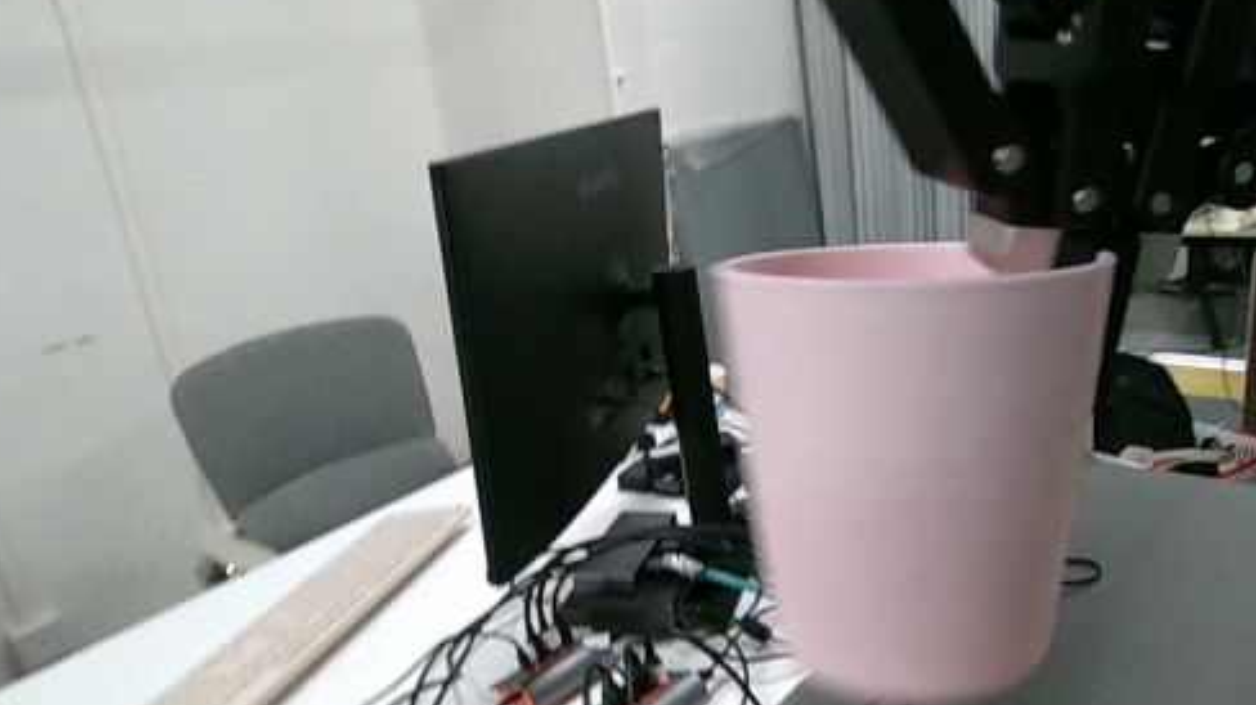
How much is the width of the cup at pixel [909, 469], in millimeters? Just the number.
77

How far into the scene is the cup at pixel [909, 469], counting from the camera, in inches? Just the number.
8.1

